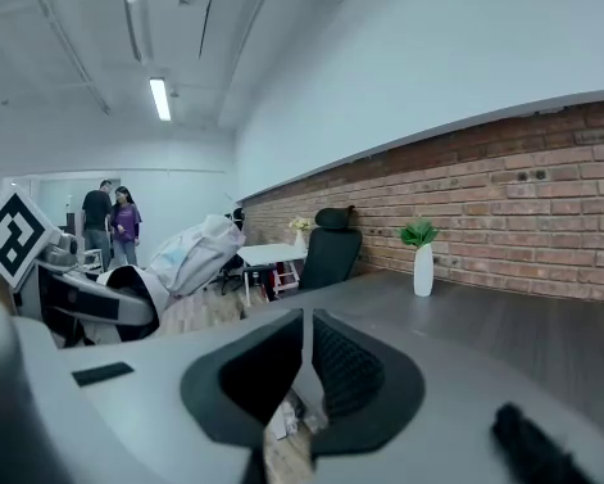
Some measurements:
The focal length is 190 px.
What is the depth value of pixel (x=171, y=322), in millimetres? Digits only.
1844
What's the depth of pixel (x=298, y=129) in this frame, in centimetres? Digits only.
153.4
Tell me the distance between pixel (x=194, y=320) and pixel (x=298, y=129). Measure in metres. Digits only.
2.206
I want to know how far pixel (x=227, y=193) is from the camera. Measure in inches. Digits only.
155.9
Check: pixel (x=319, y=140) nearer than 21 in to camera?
no
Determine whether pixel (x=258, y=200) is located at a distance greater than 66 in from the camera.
yes
